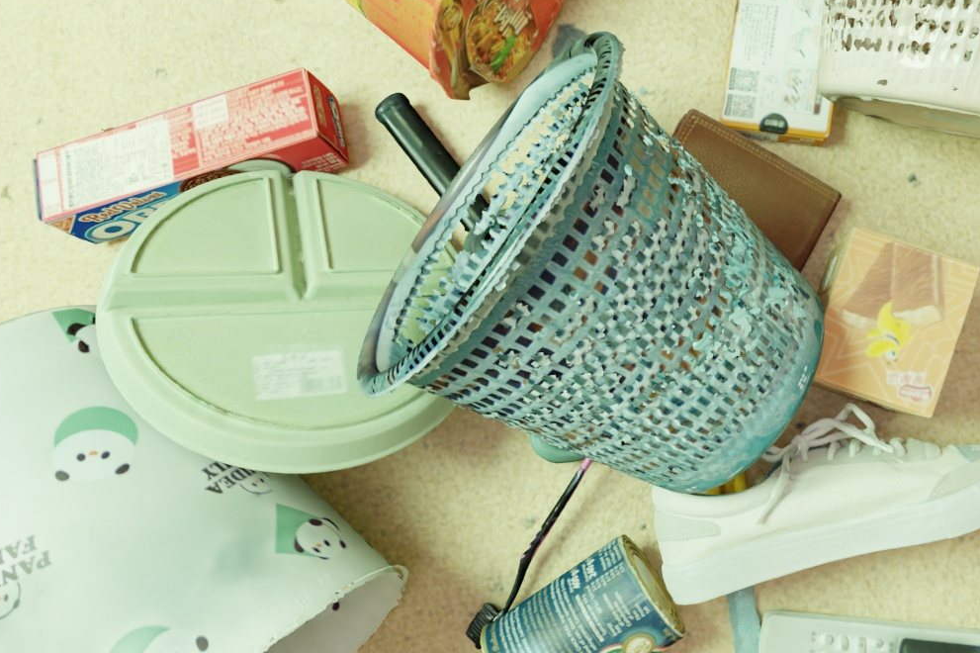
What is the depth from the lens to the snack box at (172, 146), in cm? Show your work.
Edges: (36, 204), (340, 110)
Physical span parallel to the image plane ≈ 22.4 cm
Span in the image = √((340 − 36)² + (204 − 110)²) = 318 px
Focal length ≈ 910 px
Distance from the camera = focal length × physical span ÷ span in the image = 910 × 22.4 ÷ 318 = 64.1 cm
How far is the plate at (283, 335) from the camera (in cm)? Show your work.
Edges: (126, 401), (450, 403)
Physical span parallel to the image plane ≈ 20.2 cm
Span in the image = √((450 − 126)² + (403 − 401)²) = 324 px
Distance from the camera = focal length × physical span ÷ span in the image = 910 × 20.2 ÷ 324 = 56.7 cm
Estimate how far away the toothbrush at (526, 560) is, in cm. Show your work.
Edges: (591, 462), (469, 639)
Physical span parallel to the image plane ≈ 14.2 cm
Span in the image = √((591 − 469)² + (639 − 462)²) = 215 px
Distance from the camera = focal length × physical span ÷ span in the image = 910 × 14.2 ÷ 215 = 60.1 cm
